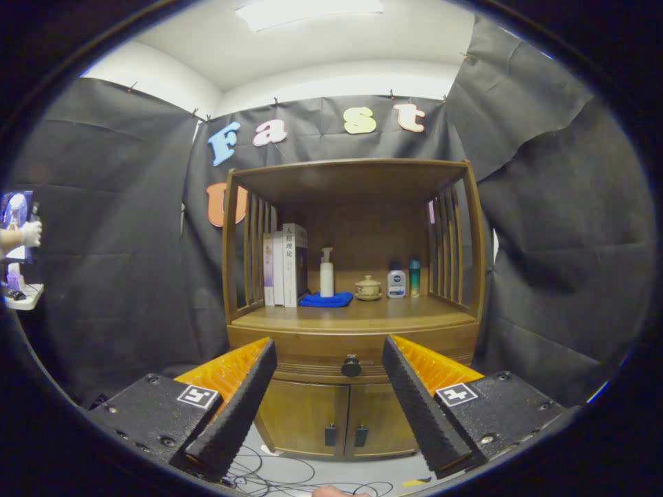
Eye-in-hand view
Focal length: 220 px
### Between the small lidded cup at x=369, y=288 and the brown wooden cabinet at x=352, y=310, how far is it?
approx 13.8 cm

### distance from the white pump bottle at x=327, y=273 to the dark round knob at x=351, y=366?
Somewhere around 39.5 cm.

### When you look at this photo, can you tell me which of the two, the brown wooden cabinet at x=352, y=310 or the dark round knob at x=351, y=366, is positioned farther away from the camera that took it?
The brown wooden cabinet is further.

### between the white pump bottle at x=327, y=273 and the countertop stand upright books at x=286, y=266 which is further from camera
The white pump bottle is more distant.

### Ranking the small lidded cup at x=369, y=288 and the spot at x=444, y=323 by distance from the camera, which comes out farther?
The small lidded cup at x=369, y=288, I'd say.

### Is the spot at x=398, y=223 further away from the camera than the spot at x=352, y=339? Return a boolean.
True

